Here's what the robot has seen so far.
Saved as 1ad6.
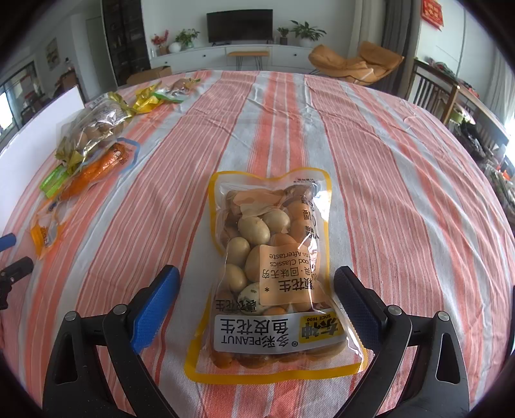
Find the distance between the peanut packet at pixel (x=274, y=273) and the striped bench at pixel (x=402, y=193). approximately 6.2 inches
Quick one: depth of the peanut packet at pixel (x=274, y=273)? approximately 3.4 inches
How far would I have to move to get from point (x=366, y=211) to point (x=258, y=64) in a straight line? approximately 102.5 inches
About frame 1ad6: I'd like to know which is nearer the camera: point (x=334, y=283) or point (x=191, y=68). point (x=334, y=283)
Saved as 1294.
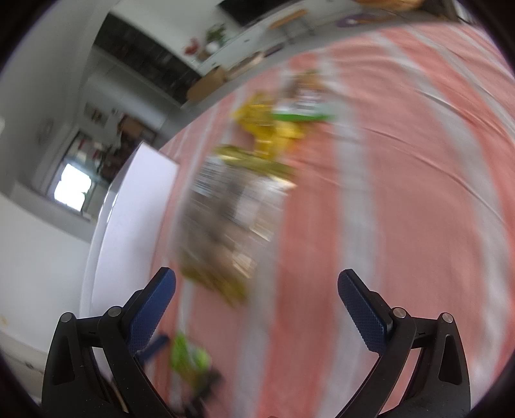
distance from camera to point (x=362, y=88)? approximately 6.3 inches
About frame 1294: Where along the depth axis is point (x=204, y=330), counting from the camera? approximately 6.9 inches
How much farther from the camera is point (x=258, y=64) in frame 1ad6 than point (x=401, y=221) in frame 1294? 73.3 inches
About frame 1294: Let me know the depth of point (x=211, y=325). approximately 6.8 inches
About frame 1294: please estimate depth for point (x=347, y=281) approximately 3.6 inches
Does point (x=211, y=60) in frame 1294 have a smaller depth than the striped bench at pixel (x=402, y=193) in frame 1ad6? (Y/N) N
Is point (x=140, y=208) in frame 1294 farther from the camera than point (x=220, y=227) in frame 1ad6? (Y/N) Y
